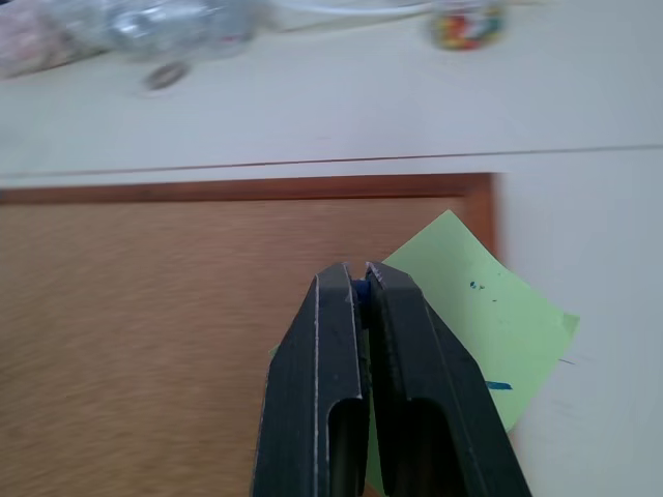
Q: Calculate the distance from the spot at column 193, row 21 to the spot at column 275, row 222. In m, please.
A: Estimated: 0.330 m.
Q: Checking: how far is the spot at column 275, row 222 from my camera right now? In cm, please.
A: About 24.0 cm from the camera.
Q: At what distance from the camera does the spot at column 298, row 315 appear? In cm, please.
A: 7.4 cm from the camera.
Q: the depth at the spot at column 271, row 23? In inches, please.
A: That's 16.5 in.
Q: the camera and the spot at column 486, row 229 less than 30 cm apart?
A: Yes.
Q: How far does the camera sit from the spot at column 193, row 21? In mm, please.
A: 441 mm, roughly.
